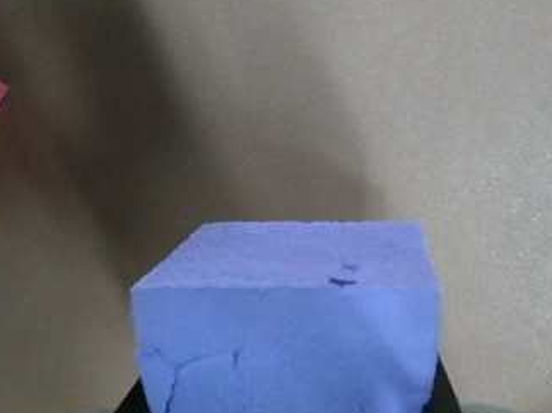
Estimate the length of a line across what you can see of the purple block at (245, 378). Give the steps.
Physical size ≈ 5.3 cm
Endpoints: (142, 378), (431, 378)
Size in the image = 431 - 142 = 289 px
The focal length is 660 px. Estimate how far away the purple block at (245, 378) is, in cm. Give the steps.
Depth = focal length × physical size / size in the image = 660 × 5.3 / 289 = 12.1 cm
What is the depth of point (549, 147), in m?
0.207
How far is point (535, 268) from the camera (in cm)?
20.9
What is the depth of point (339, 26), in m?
0.207
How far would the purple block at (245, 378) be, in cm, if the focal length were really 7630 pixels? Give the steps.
Depth = focal length × physical size / size in the image = 7630 × 5.3 / 289 = 139.9 cm
